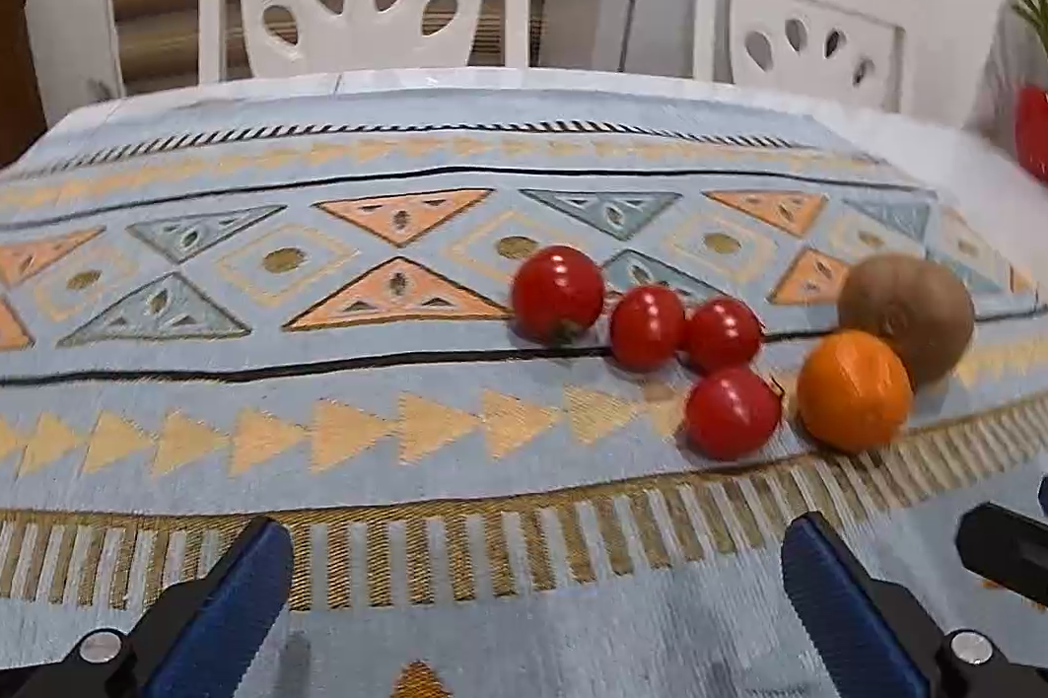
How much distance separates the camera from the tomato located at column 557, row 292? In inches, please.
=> Approximately 8.1 inches.
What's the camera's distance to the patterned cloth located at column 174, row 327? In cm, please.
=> Approximately 20.4 centimetres.
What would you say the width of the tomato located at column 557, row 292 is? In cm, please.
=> Approximately 3.2 centimetres.
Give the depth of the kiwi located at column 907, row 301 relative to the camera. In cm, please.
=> Approximately 20.0 centimetres.
